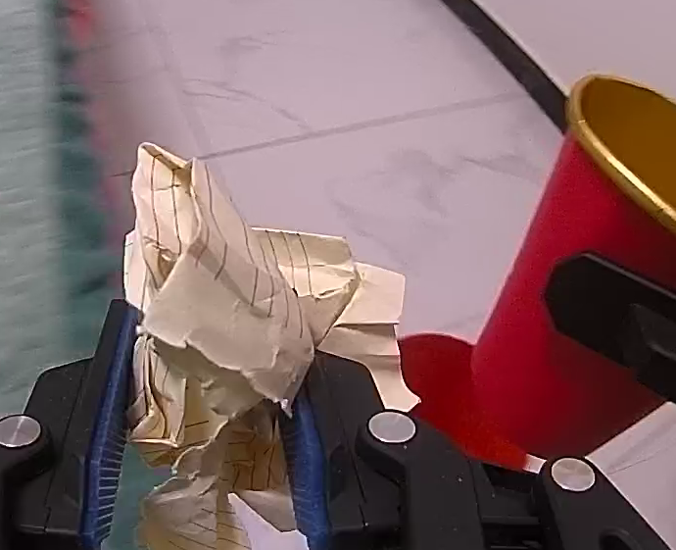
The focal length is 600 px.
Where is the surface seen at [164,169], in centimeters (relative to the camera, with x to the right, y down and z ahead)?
(-3.3, -2.0, 10.9)

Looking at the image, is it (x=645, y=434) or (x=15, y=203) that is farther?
(x=645, y=434)

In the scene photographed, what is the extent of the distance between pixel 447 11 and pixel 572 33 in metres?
0.435

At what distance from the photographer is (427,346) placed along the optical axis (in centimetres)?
64.3

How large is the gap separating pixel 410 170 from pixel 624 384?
1.057m

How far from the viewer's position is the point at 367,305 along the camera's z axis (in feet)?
0.417

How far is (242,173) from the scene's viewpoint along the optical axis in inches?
42.18

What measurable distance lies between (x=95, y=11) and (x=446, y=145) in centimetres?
88.7

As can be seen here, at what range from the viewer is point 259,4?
1.377 m

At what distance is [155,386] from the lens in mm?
96

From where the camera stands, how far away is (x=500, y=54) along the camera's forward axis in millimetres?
1402

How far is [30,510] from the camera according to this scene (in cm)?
6.6

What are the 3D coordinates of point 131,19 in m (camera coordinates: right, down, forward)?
(-0.474, -0.602, 1.270)

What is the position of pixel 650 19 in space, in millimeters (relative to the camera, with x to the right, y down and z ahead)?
(632, -447, 981)

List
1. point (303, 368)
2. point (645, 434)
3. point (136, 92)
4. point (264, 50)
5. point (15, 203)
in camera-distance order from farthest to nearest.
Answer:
point (264, 50) → point (136, 92) → point (645, 434) → point (15, 203) → point (303, 368)

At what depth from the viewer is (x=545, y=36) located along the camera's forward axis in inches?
49.42

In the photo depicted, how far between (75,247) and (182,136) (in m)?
0.820

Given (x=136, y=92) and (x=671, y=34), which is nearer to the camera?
(x=671, y=34)

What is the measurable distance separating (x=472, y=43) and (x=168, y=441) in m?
1.518

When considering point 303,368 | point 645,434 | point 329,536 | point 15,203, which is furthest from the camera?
point 645,434

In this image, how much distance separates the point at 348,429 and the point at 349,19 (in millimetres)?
1467

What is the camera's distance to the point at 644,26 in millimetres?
1003

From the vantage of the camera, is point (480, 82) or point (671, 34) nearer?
point (671, 34)
